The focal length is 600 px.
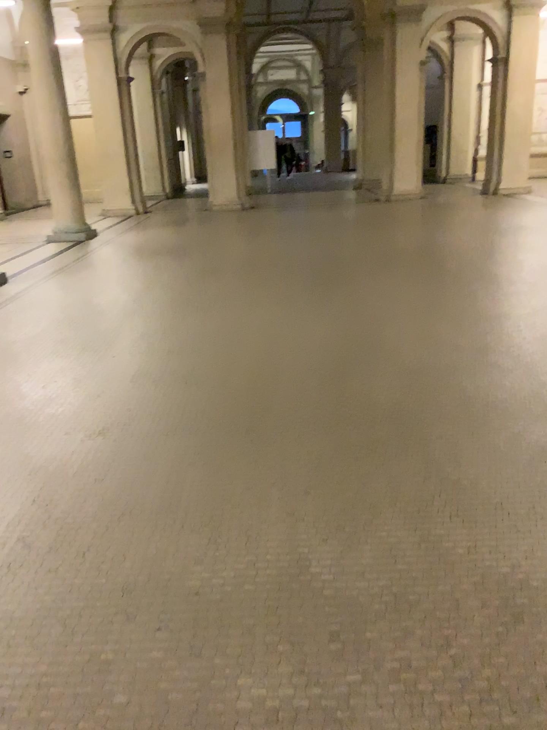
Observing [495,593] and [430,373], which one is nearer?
[495,593]

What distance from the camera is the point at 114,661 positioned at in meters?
1.85

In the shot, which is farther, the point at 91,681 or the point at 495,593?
the point at 495,593

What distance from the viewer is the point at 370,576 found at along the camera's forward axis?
2.17m

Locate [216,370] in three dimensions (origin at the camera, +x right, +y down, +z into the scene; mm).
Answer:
(-390, 96, 4230)

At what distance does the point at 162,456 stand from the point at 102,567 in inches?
34.5

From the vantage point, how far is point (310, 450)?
3.08 metres

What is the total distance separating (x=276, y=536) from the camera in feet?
7.92

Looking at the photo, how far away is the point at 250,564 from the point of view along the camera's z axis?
2.26 meters

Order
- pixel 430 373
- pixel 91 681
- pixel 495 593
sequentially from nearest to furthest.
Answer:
pixel 91 681 < pixel 495 593 < pixel 430 373

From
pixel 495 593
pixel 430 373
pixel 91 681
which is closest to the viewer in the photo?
pixel 91 681

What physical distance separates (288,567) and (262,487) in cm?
57

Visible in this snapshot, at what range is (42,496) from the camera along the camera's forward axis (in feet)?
9.19

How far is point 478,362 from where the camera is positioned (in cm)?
418

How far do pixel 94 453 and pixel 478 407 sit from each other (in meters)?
2.16

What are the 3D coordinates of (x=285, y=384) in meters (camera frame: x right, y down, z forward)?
(0.08, 0.18, 3.94)

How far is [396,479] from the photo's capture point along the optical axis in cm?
278

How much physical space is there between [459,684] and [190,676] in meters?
0.77

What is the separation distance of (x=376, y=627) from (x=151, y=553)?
908 mm

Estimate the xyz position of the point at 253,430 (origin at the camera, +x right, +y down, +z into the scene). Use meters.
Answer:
(-0.10, 0.41, 3.34)

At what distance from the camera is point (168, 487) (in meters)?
2.81

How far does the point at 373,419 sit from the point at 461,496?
864 mm
